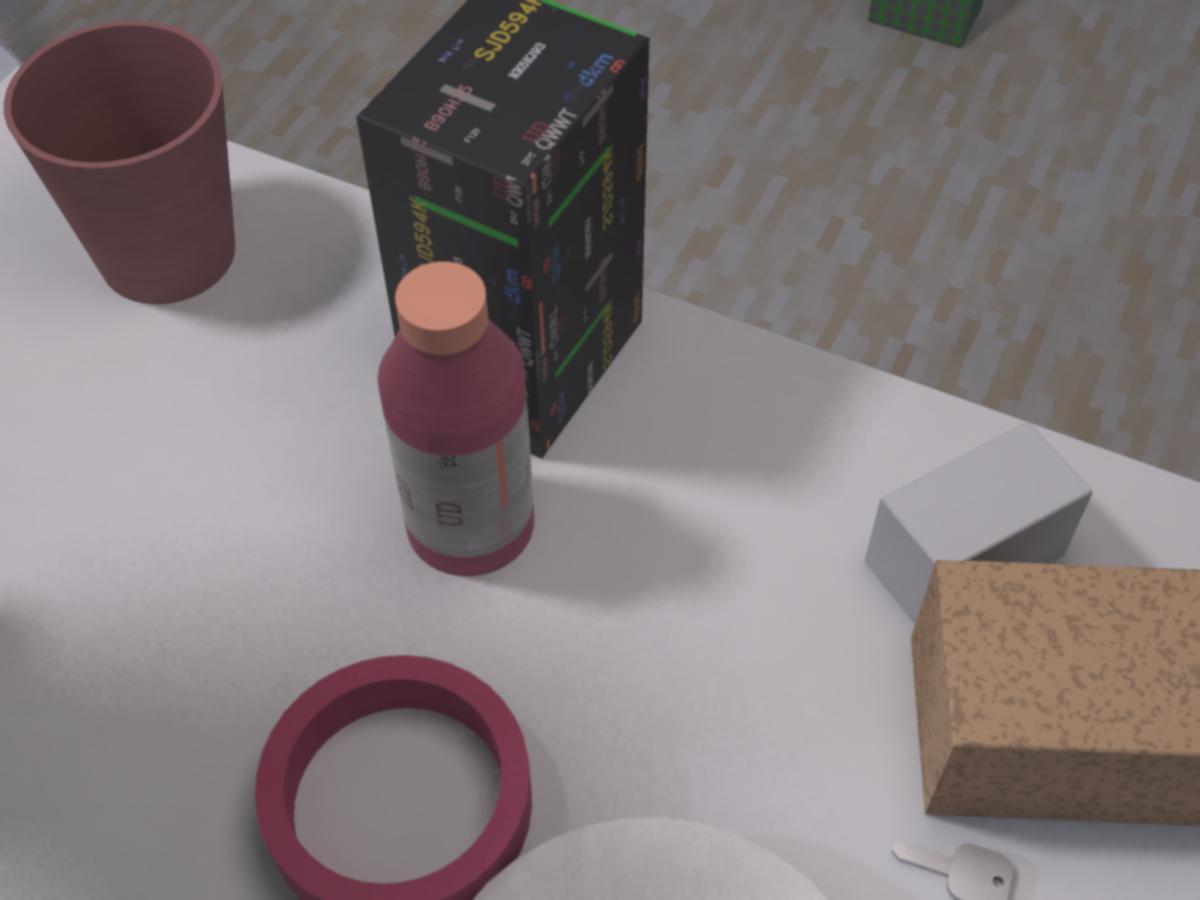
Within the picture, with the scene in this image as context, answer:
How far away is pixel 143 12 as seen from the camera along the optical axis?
7.466 ft

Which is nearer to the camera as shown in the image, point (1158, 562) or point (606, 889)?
point (606, 889)

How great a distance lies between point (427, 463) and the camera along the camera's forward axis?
55.8 cm

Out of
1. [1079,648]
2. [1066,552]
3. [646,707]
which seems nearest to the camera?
[1079,648]

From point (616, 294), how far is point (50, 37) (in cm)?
186.0

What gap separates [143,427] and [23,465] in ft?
0.166

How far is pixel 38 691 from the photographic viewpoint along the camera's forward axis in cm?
59.1

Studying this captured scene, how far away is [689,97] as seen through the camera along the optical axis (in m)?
2.166

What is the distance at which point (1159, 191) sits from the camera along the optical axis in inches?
80.99

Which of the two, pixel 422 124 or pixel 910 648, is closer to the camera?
pixel 422 124

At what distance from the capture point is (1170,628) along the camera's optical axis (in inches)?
21.17

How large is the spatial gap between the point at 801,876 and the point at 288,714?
189mm

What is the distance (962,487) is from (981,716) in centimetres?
10.1

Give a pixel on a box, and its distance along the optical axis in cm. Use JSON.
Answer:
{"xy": [522, 184], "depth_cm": 52.3}

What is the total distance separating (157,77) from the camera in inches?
26.89

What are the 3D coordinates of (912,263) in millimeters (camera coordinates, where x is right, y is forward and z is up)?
(397, 1986, 237)

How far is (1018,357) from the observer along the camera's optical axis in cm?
189.6

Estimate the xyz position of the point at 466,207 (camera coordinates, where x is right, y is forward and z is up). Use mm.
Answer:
(-47, 548, 85)
